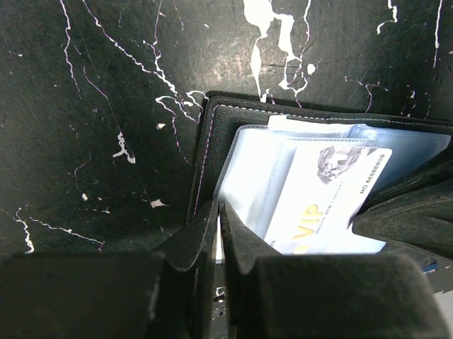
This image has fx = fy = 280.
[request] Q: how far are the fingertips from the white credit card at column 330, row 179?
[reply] 2.4 in
